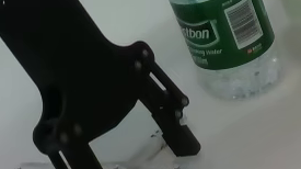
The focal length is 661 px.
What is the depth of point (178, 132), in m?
0.404
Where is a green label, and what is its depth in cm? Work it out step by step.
Pixel: (218, 33)
Endpoints: (187, 42), (265, 12)
Span in the image = √((265 - 187)² + (42 - 12)²) = 84 px
Actual span ≈ 5.6 cm
Depth = focal length · actual span / span in the image = 661 · 5.6 / 84 = 44.1 cm
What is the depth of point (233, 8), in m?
0.430
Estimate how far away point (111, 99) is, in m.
0.354
